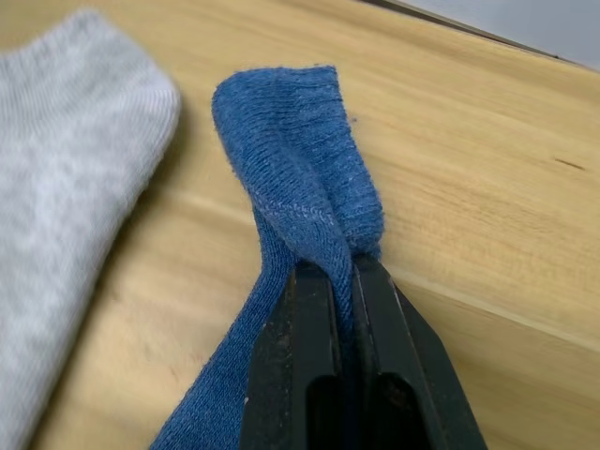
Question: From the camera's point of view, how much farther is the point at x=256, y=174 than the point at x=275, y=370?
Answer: 3 centimetres.

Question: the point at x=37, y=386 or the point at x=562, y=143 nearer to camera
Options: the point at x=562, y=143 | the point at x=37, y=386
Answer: the point at x=37, y=386

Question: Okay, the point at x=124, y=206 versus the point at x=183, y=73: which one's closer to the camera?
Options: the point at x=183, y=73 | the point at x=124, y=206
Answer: the point at x=124, y=206

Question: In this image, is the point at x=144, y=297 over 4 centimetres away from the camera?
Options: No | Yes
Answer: Yes

